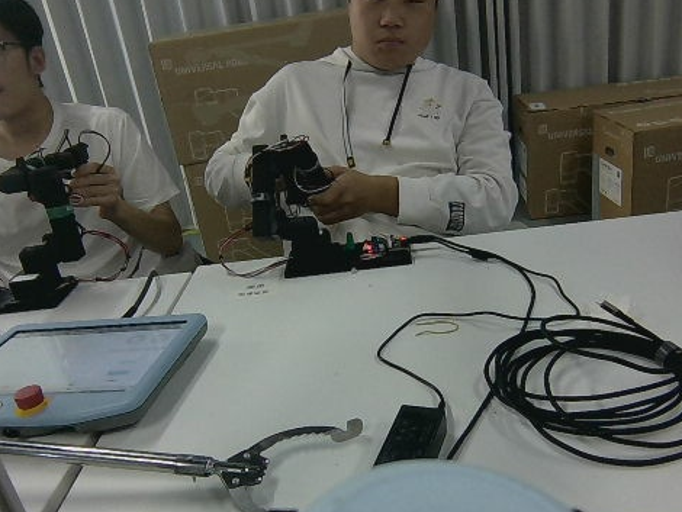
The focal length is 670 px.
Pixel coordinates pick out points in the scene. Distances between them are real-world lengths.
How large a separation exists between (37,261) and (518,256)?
2.457ft

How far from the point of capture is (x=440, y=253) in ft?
3.422

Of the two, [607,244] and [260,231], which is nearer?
[607,244]

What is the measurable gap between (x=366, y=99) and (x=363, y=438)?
0.866 m

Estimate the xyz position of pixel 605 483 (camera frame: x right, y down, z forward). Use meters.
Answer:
(0.228, 0.196, 0.563)

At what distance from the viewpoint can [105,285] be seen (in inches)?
43.83

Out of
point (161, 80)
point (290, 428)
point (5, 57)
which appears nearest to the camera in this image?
point (290, 428)

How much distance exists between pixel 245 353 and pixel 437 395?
0.875 feet

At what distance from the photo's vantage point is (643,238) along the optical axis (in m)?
0.985

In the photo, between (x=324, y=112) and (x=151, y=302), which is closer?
(x=151, y=302)

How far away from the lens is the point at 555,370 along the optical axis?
28.11 inches

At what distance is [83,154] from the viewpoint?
1.103 metres

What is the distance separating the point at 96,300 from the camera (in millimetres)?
1060

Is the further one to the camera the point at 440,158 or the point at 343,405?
the point at 440,158

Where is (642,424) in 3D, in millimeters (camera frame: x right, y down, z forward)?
(283, 158, 614)

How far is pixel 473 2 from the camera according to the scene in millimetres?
2983

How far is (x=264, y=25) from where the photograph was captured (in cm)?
267.8

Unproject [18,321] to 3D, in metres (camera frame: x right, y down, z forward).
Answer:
(-0.487, 0.099, 1.039)

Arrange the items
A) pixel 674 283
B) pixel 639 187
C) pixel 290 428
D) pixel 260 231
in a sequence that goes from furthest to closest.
pixel 639 187 > pixel 260 231 > pixel 674 283 > pixel 290 428

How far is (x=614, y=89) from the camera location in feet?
9.770

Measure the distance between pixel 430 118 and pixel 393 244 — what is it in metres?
0.399

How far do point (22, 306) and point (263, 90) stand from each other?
0.659 metres

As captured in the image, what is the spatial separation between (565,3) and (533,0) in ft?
0.465
